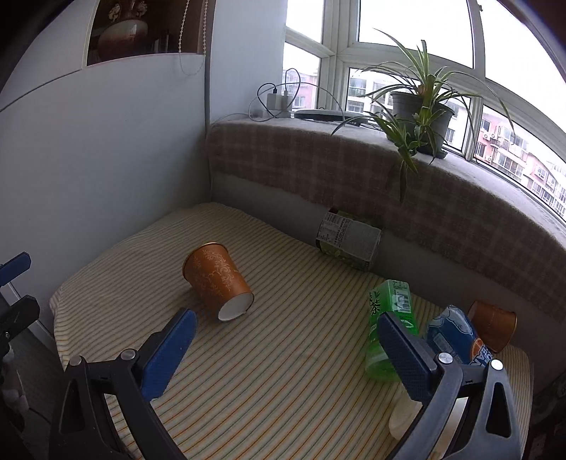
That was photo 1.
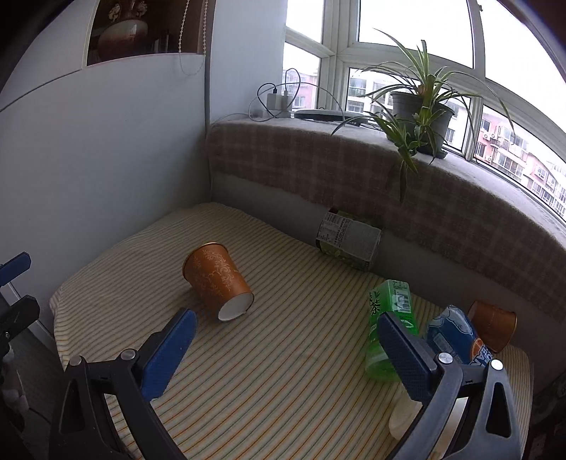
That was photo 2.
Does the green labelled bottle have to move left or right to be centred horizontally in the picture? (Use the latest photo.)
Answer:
Left.
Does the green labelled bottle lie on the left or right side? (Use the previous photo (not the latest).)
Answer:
Right.
